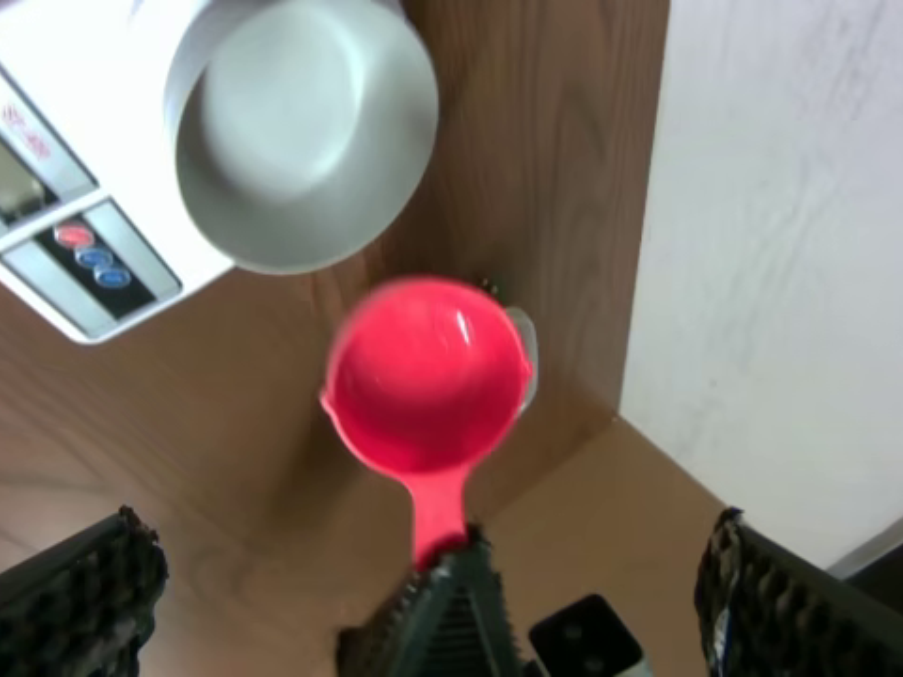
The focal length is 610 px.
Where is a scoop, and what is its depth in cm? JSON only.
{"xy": [427, 373], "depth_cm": 21.0}
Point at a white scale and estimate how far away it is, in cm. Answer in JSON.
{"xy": [6, 119], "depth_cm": 23.1}
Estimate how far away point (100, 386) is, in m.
0.359
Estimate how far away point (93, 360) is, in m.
0.344
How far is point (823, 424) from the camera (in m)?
0.621
